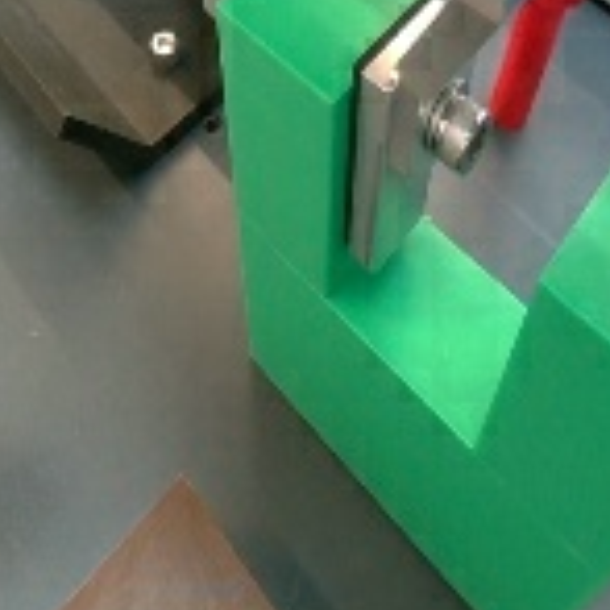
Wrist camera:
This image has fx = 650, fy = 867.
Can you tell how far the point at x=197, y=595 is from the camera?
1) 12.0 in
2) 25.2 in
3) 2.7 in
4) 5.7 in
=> 4) 5.7 in
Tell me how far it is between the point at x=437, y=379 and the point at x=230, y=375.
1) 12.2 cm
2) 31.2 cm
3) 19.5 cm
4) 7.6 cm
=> 4) 7.6 cm
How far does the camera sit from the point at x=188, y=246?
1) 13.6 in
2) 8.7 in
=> 2) 8.7 in
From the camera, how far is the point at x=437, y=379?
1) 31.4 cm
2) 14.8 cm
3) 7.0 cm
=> 2) 14.8 cm
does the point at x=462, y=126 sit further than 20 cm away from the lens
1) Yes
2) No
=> 2) No
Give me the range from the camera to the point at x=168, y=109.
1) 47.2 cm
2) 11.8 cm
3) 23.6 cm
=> 3) 23.6 cm
